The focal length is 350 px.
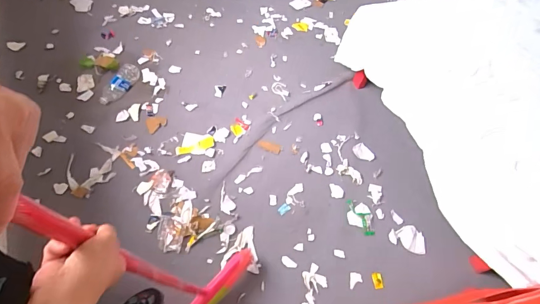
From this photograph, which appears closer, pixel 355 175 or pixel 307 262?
pixel 307 262

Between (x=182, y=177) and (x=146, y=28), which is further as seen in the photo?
(x=146, y=28)

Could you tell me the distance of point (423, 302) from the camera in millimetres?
1133

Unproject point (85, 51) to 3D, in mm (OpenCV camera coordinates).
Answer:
(-881, -478, 1675)

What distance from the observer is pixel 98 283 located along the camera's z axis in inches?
12.53

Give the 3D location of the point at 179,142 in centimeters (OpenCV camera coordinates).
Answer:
(-36.9, -4.0, 142.9)

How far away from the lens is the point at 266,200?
1336 millimetres

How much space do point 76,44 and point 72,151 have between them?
0.62 metres

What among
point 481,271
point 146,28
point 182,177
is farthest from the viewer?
point 146,28

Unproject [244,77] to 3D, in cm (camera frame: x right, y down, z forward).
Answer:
(-11.9, -34.6, 164.1)

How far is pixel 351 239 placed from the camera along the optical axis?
1279 millimetres

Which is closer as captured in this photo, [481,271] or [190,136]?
[481,271]

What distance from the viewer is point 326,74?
5.428ft

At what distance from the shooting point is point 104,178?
4.357 ft

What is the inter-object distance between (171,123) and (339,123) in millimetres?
722

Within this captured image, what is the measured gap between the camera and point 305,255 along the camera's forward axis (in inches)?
48.78

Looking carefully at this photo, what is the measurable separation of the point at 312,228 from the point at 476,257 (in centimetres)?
54.0

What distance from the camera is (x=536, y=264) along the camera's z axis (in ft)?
3.62

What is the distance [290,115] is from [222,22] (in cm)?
71.6

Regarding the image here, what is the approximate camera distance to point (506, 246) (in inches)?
45.45

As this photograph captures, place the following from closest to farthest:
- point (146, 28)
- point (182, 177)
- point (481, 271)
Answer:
point (481, 271) → point (182, 177) → point (146, 28)

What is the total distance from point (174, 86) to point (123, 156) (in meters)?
0.40

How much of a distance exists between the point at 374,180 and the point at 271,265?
1.727 ft
